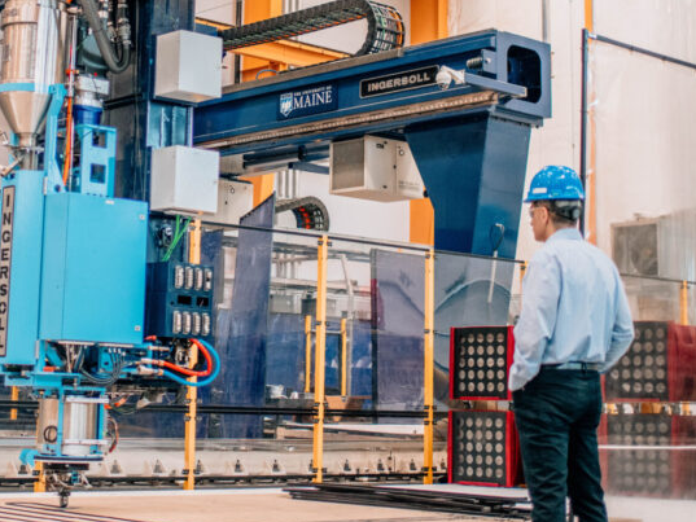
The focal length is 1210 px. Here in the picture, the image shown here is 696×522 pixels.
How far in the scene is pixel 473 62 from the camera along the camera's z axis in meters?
9.02

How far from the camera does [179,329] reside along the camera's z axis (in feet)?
22.0

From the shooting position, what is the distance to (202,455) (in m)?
9.29

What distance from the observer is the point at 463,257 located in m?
9.97

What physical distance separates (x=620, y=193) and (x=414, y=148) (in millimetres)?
4600

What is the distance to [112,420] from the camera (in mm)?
7609

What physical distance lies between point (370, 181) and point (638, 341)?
4.86 metres

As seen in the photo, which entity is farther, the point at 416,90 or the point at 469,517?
the point at 416,90

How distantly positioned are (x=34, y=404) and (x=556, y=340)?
5.34 meters

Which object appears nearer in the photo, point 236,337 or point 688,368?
point 688,368

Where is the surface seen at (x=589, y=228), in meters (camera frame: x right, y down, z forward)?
(0.97, -0.13, 5.06)

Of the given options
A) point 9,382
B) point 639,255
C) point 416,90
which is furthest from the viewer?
point 416,90

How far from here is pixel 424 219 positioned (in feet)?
64.3

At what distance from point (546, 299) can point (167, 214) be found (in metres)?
3.38

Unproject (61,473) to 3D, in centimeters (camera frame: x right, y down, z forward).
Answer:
(-157, 117, 650)

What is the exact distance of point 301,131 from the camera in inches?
403

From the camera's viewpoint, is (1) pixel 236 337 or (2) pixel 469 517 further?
(1) pixel 236 337

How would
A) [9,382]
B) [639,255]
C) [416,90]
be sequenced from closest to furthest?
[639,255], [9,382], [416,90]

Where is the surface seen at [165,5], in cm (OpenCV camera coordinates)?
(-113, -159, 741)

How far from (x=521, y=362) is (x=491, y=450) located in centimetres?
595

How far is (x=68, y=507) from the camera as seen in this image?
6682 mm

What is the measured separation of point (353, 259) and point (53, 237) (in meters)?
4.63

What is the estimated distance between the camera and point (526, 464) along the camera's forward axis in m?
4.38
